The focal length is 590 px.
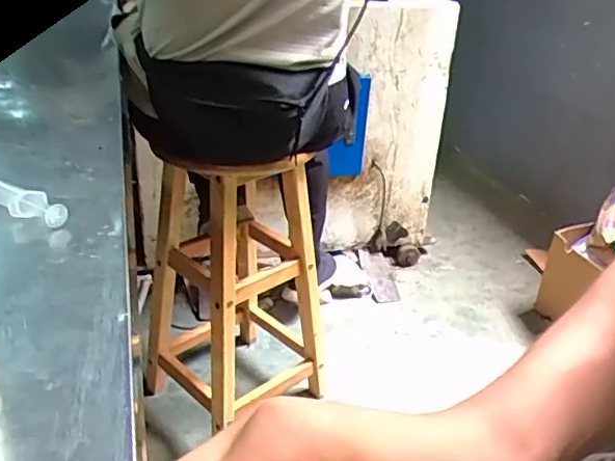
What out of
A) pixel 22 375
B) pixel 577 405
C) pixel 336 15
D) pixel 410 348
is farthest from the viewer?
pixel 410 348

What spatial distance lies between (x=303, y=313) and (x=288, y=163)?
44.1 centimetres

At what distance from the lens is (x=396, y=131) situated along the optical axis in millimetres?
1647

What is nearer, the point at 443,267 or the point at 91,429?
the point at 91,429

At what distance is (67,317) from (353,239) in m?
1.517

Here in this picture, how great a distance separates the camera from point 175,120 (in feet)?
2.741

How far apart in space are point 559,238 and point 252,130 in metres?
1.069

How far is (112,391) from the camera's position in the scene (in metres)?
0.274

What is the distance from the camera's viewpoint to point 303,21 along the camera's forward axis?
2.671ft

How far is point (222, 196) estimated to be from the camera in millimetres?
932

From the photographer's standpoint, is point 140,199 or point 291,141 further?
point 140,199

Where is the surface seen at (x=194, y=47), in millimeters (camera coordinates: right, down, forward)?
(-145, -236, 762)

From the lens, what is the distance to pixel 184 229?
163.4cm

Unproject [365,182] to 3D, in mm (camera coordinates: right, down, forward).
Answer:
(168, -141, 1722)

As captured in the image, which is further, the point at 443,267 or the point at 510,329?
the point at 443,267

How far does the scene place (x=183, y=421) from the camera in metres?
1.240

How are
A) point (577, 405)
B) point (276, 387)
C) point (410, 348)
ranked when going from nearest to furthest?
point (577, 405), point (276, 387), point (410, 348)

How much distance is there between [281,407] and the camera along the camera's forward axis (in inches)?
7.24

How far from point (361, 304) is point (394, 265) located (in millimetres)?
259

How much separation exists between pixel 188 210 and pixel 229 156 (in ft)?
2.492

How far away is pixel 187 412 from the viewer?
4.118ft

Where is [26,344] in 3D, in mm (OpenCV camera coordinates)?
(-142, 57, 300)

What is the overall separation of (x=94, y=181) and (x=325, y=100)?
18.92 inches
